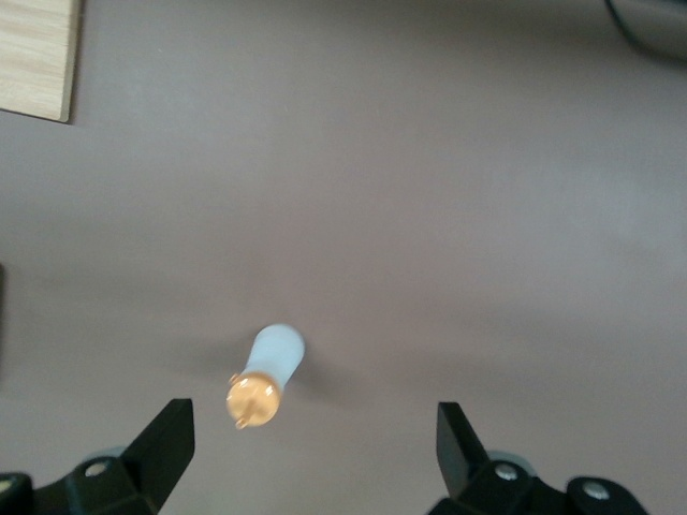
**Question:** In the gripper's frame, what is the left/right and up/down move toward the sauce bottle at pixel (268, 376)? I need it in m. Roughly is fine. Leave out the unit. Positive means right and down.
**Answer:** (-0.07, 0.10)

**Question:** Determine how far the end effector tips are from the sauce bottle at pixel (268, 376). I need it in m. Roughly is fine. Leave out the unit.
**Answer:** 0.30

